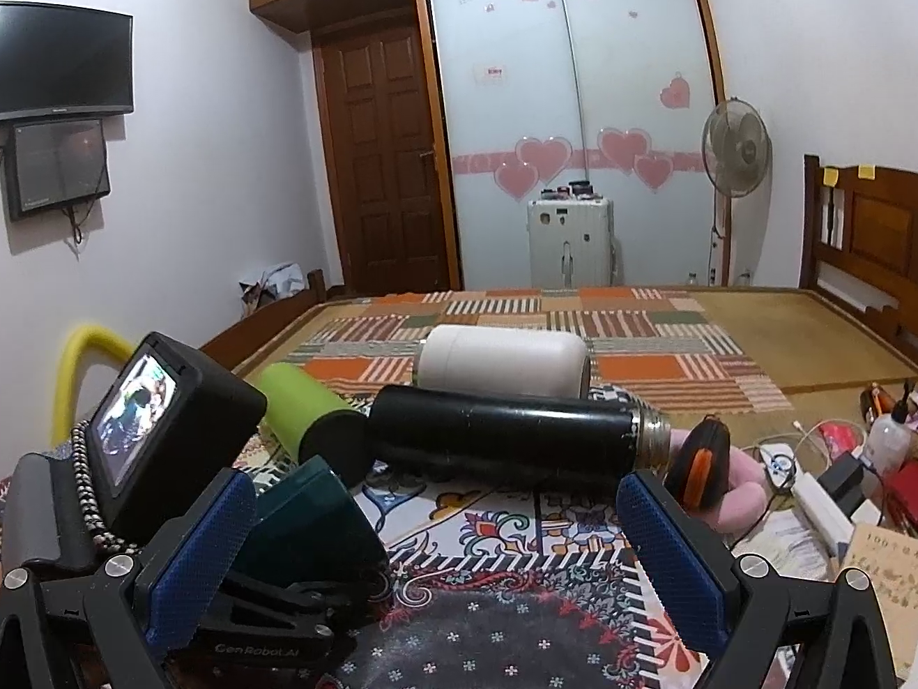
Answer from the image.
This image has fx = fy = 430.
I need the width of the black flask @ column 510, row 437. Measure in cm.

6cm

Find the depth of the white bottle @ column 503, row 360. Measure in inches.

13in

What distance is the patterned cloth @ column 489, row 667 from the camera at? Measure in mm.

162mm

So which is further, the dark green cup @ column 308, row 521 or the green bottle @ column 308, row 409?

the green bottle

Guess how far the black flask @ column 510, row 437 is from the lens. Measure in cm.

26cm

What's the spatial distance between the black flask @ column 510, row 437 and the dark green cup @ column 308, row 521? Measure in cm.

13cm

